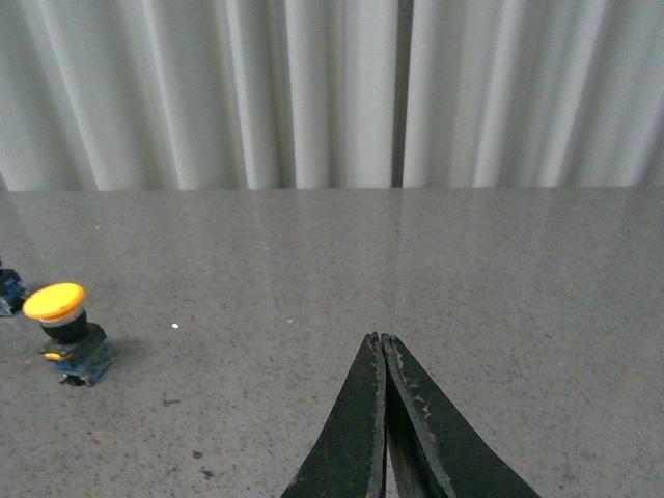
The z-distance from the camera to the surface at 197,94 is 65 centimetres.
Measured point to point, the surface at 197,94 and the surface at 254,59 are 11 centimetres apart.
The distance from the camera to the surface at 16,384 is 33 centimetres.
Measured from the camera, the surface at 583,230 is 55 centimetres away.
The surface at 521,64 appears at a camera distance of 60 centimetres.
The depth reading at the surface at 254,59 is 61 centimetres.
